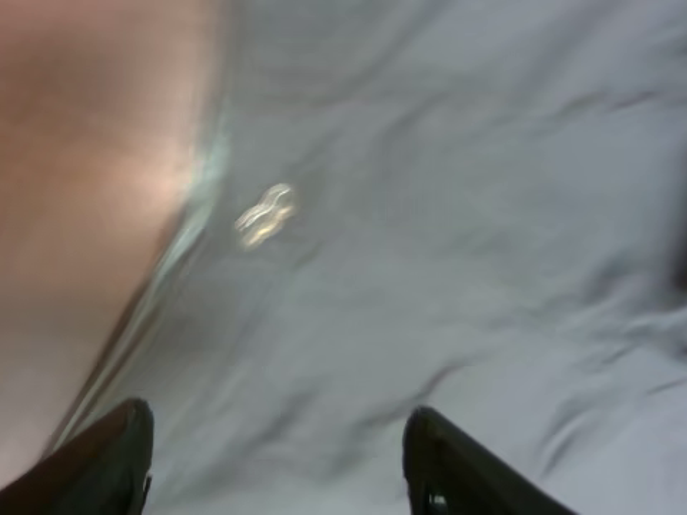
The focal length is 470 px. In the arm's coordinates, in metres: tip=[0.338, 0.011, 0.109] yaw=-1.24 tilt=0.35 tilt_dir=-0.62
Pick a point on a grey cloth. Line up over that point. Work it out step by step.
Grey cloth: at (483, 130)
Going straight down, the gripper lands at: (202, 270)
Offset right in the picture: about 0.137 m
Offset up in the picture: about 0.061 m
Picture right, in the arm's axes = (cos(yaw), sin(yaw)) = (cos(-1.24), sin(-1.24)) = (0.325, -0.946)
Picture up, in the arm's axes = (-sin(yaw), cos(yaw)) = (0.946, 0.325)
Move = offset right * picture right + offset up * picture up = 0.137 * (0.325, -0.946) + 0.061 * (0.946, 0.325) = (0.102, -0.110) m
Target = tip + move = (0.338, 0.011) + (0.102, -0.110) = (0.440, -0.099) m
Length of the move = sqrt(0.102^2 + (-0.110)^2) = 0.150 m
Already lined up (within 0.02 m)? 0.150 >= 0.02, so no
